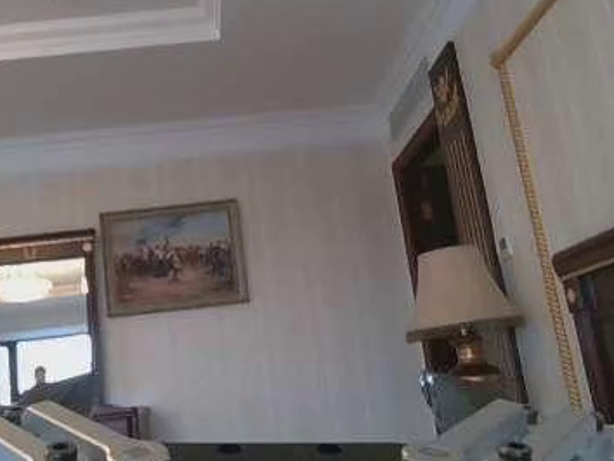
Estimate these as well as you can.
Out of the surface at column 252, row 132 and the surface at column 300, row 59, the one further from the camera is the surface at column 252, row 132.
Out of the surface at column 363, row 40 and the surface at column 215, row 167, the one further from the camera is the surface at column 215, row 167.
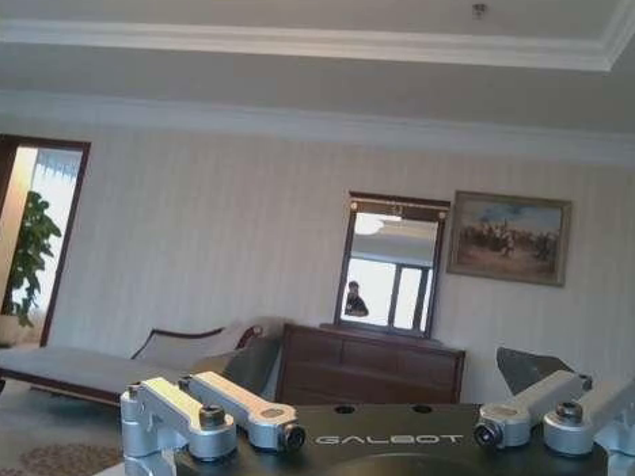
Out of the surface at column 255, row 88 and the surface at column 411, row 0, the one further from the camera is the surface at column 255, row 88.
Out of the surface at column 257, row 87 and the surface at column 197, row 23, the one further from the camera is the surface at column 257, row 87.
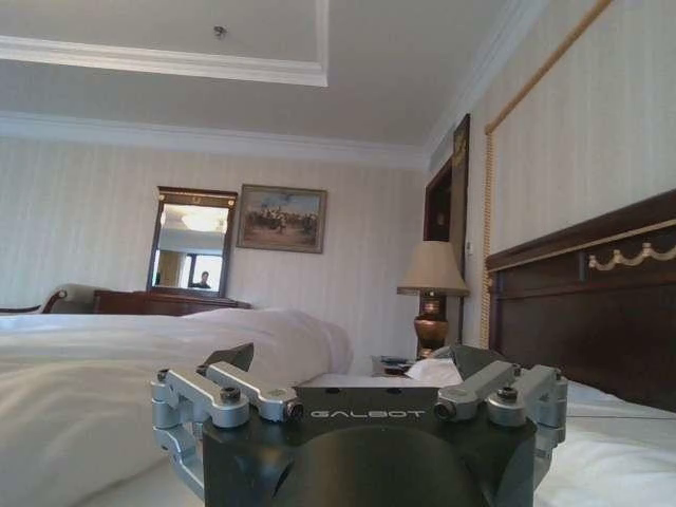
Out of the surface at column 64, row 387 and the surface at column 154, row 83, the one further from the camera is the surface at column 154, row 83.
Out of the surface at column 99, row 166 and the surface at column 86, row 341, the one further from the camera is the surface at column 99, row 166.
